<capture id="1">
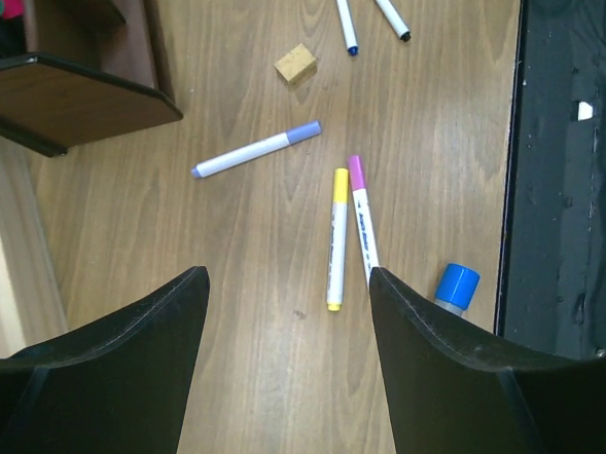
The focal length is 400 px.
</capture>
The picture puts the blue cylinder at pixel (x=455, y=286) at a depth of 315 millimeters.
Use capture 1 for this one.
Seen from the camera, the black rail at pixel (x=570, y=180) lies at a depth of 337 millimeters.
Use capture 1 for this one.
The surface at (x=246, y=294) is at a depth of 359 millimeters.
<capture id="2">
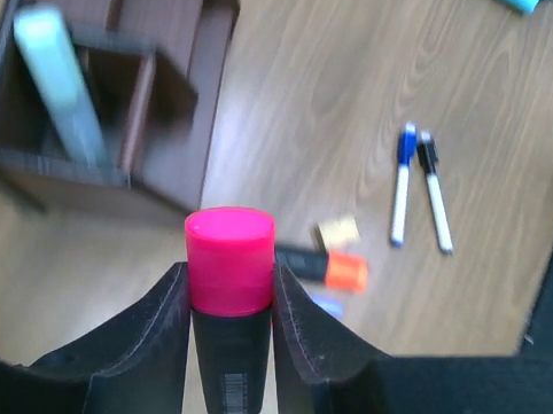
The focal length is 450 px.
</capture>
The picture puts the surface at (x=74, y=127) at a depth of 259 millimeters.
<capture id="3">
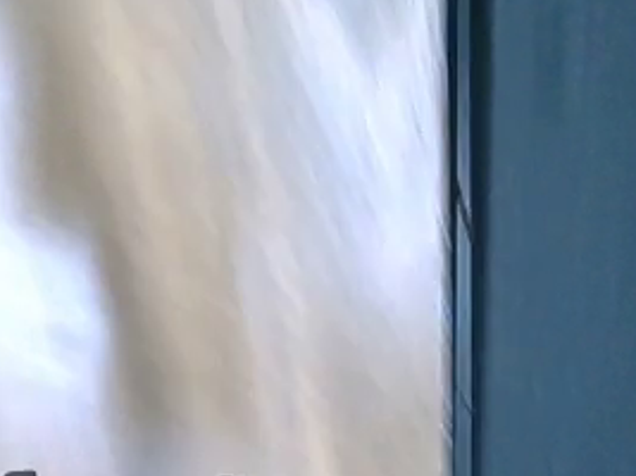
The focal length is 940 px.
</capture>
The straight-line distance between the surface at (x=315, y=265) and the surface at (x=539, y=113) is 52 millimeters.
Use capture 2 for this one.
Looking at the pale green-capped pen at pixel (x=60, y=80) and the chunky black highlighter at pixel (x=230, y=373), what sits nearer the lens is the chunky black highlighter.
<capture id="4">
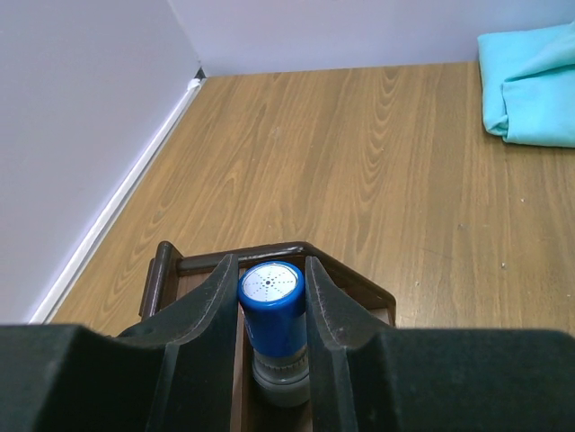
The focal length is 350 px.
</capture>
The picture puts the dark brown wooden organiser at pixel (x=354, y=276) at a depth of 205 millimeters.
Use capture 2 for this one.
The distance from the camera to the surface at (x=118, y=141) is 303 millimeters.
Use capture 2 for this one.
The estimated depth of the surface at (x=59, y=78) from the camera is 235 millimeters.
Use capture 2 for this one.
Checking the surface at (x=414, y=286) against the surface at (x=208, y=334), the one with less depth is the surface at (x=208, y=334).
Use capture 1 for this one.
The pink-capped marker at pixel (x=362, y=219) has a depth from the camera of 343 millimeters.
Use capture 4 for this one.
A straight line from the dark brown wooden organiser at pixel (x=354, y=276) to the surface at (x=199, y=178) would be 287 millimeters long.
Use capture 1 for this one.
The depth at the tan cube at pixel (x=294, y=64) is 362 millimeters.
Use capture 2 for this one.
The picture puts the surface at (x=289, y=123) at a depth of 401 millimeters.
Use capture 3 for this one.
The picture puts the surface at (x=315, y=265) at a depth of 198 millimeters.
